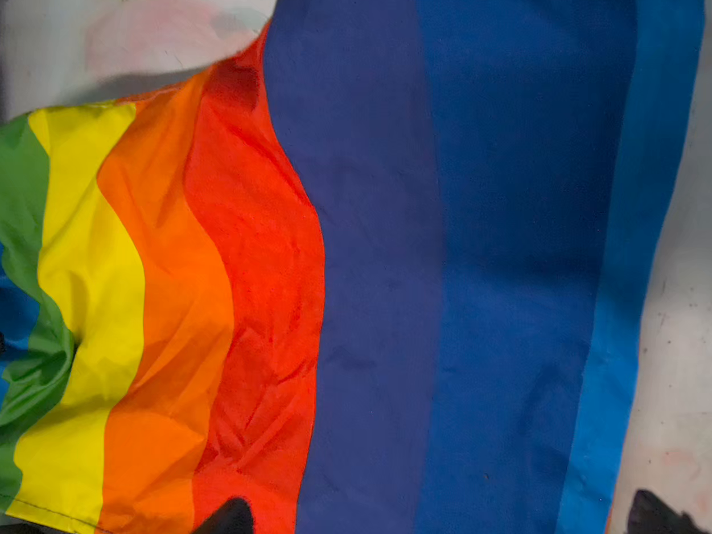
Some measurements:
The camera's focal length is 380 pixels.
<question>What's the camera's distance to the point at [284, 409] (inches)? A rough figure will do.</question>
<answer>9 in.</answer>
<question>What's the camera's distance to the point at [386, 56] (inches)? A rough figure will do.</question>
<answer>6 in.</answer>
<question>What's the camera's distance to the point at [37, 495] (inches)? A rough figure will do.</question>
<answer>11 in.</answer>
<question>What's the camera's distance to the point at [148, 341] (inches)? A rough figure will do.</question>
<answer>10 in.</answer>
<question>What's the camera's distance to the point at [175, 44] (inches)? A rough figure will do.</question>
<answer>12 in.</answer>
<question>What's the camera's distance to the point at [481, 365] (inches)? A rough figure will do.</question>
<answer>7 in.</answer>
